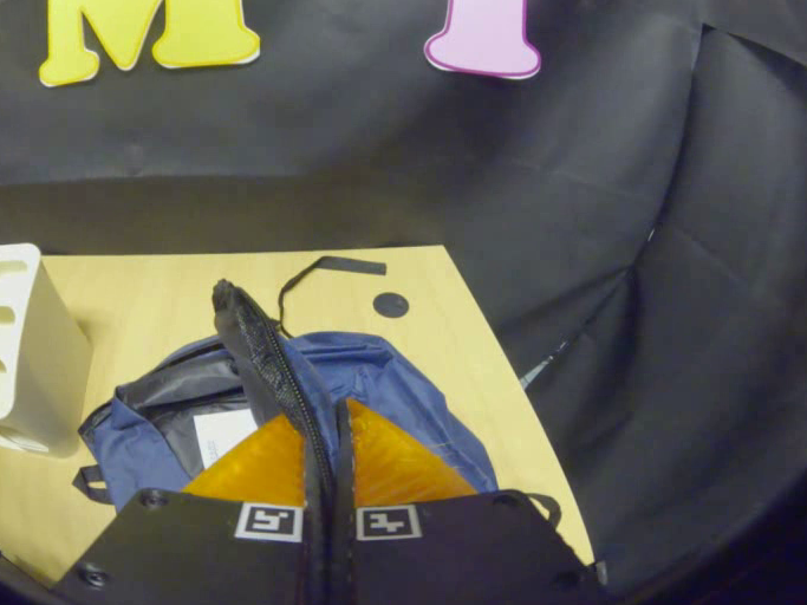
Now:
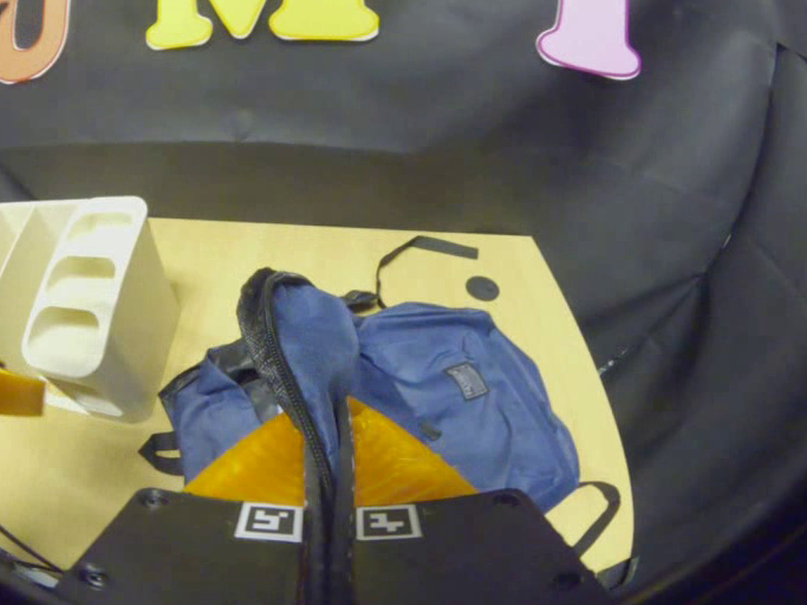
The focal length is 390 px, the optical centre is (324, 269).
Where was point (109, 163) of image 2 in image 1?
[16, 203]
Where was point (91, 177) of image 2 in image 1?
[2, 218]
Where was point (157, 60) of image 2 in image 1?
[50, 98]
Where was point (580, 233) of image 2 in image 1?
[491, 238]
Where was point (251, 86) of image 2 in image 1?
[140, 119]
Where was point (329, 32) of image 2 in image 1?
[210, 57]
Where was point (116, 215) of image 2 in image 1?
[14, 263]
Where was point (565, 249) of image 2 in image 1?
[477, 256]
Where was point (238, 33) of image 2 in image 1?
[123, 65]
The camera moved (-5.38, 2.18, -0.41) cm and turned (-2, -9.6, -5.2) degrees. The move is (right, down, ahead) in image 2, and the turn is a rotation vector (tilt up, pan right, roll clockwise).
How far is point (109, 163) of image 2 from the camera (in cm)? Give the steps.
In image 1: (16, 203)
Lens distortion: too large to triangulate
Estimated depth ≈ 63.8 cm
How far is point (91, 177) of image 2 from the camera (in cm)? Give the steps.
In image 1: (2, 218)
Lens distortion: too large to triangulate
Estimated depth ≈ 66.7 cm
